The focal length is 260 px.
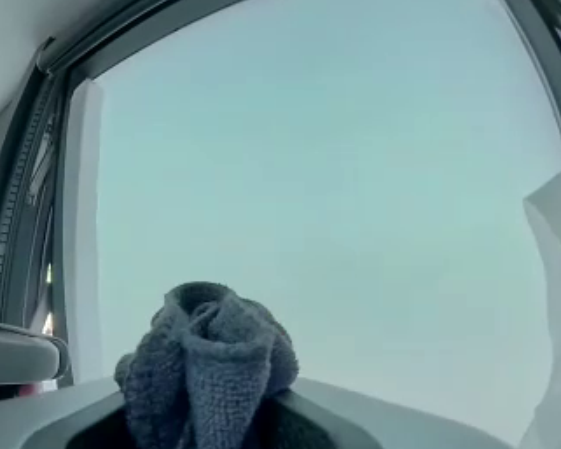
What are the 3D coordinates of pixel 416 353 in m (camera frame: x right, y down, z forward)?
(0.149, 0.131, 0.258)

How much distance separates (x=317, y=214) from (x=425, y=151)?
13.9cm

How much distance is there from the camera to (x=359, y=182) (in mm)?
300

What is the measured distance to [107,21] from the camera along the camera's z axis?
32.6 cm

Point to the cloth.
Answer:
[205,392]

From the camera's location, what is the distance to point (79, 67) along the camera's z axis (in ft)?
1.35

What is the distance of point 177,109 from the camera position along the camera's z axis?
1.260 feet

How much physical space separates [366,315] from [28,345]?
0.29 metres

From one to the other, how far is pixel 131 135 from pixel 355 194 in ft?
1.24

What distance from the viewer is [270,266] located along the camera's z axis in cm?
31.4

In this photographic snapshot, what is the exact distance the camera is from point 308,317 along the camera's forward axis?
0.29 metres

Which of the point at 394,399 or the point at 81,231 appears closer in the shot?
the point at 394,399

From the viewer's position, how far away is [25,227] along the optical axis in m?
0.33

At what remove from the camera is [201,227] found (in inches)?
13.62

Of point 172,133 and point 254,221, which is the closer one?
point 254,221

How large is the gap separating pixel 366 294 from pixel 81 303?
1.602ft

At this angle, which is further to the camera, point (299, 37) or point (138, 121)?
point (138, 121)

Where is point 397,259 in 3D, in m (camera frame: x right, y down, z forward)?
(0.124, 0.035, 0.278)
